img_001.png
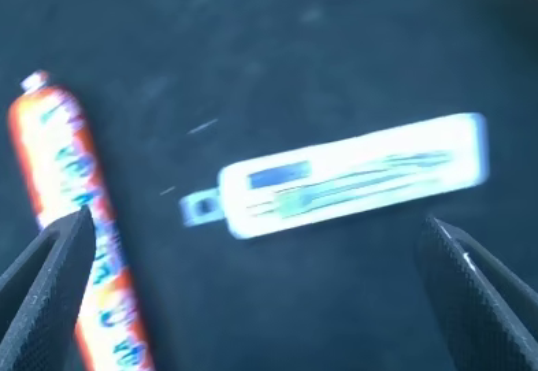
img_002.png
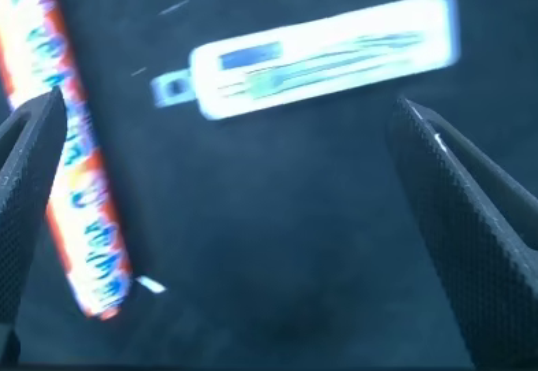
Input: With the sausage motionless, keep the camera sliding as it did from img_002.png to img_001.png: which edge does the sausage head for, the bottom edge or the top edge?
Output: the bottom edge
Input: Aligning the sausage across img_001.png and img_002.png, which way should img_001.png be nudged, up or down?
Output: up
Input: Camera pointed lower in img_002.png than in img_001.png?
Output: yes
